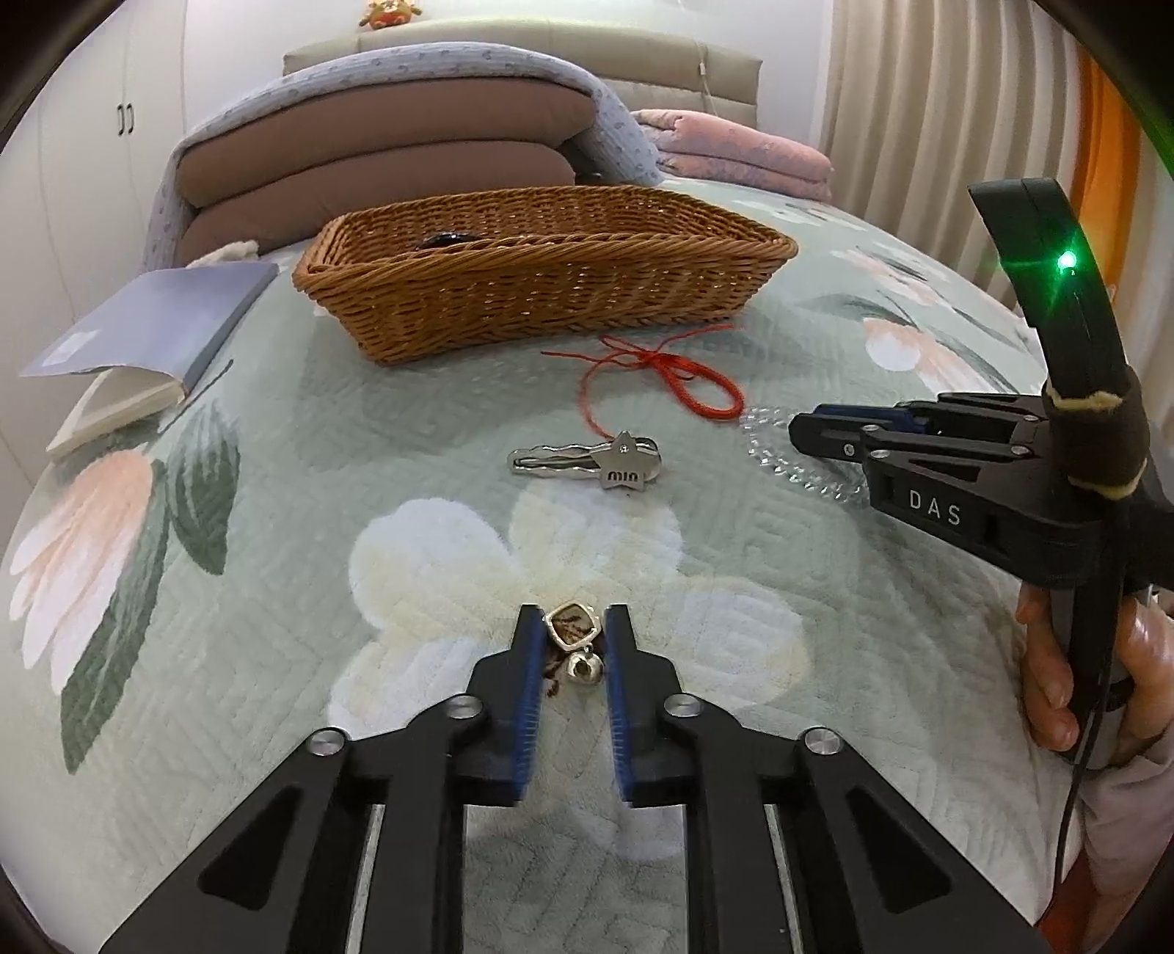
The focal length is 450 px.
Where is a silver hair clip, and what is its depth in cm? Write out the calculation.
Location: (625, 461)
Endpoints: (508, 457), (661, 461)
Size in the image = √((661 − 508)² + (461 − 457)²) = 153 px
Real size ≈ 5.7 cm
Distance from the camera = focal length × real size / size in the image = 450 × 5.7 / 153 = 16.8 cm
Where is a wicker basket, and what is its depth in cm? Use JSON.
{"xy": [564, 260], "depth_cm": 17.9}
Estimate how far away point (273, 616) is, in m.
0.119
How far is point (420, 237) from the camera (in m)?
0.286
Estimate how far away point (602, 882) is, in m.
0.079
